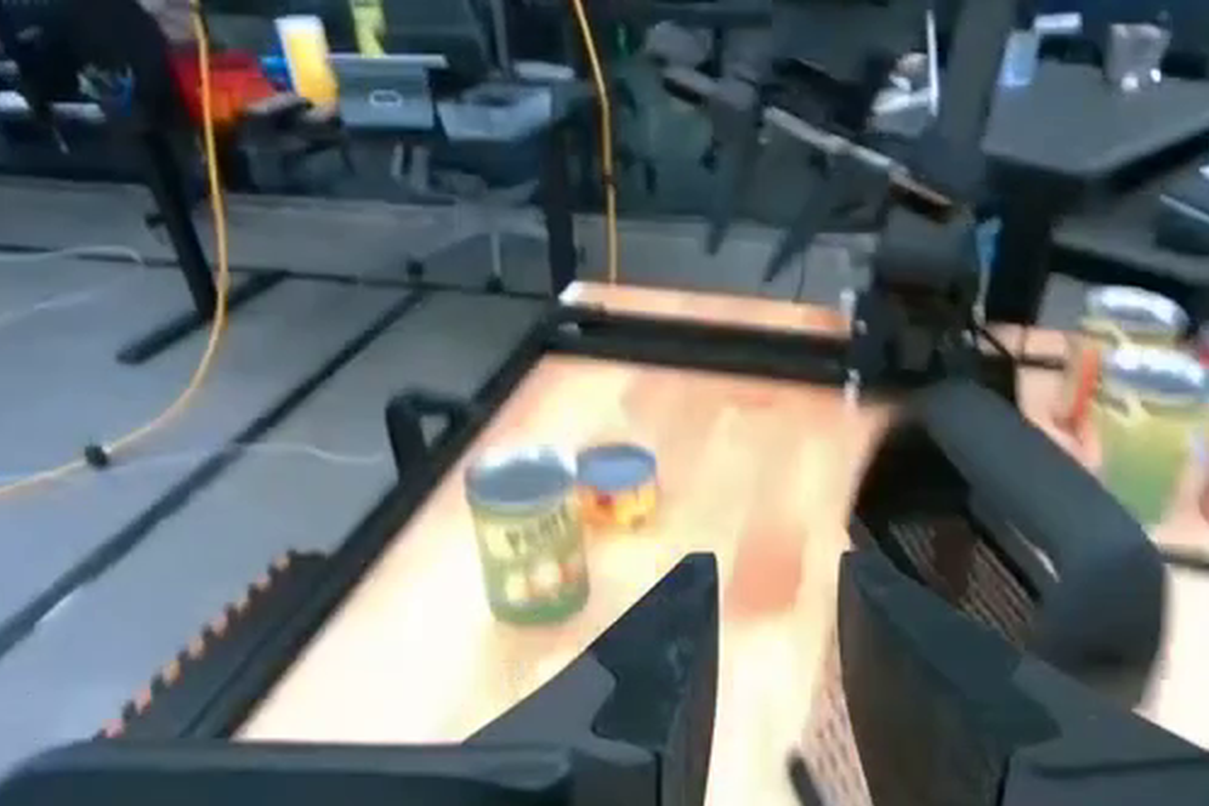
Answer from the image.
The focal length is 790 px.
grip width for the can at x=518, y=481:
2.3 in
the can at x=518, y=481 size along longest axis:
4.3 in
